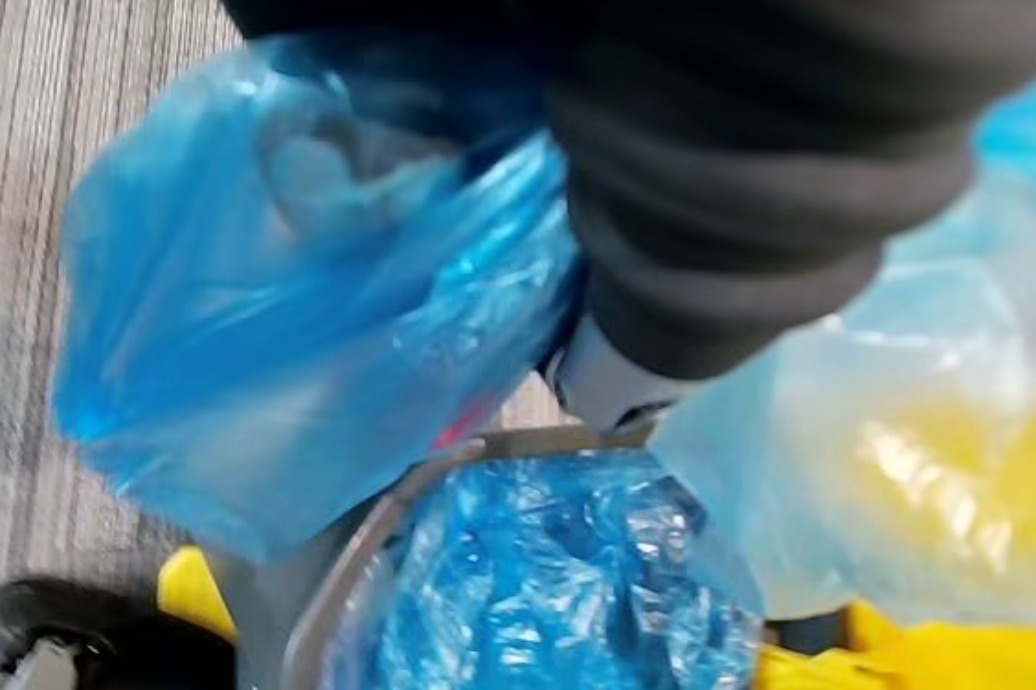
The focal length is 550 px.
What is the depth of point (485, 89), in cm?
6.9
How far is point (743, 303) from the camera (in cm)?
6.1
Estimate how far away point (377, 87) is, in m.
0.070
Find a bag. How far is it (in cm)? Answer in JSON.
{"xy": [320, 255], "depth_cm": 7.5}
